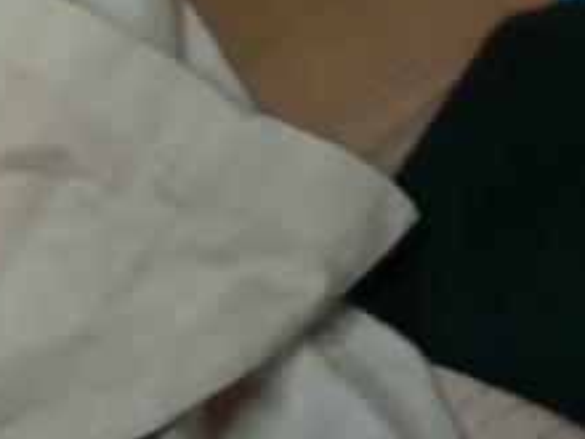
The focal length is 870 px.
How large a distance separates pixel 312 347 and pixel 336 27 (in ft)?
0.334

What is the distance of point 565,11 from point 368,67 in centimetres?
5.4

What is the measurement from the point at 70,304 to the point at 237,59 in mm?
97

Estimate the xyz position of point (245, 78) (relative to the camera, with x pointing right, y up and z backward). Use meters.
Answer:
(-0.016, 0.045, -0.287)

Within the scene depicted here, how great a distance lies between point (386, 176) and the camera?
0.250 m

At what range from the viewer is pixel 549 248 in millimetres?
240

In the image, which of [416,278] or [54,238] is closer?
[416,278]

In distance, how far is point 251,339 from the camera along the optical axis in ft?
0.766

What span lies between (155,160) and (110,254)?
0.032 metres

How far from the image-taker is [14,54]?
292 mm

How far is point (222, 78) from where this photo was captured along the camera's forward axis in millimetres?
285

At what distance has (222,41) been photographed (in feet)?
0.961

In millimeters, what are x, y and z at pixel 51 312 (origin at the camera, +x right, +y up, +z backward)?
(-77, -30, -268)

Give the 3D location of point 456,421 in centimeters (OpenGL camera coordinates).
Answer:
(4.2, -5.4, -24.1)

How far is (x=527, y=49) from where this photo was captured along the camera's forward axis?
9.99 inches

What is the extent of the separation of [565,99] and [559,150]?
13mm

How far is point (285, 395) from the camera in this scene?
243 mm

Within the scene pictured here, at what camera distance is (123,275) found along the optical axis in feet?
0.868
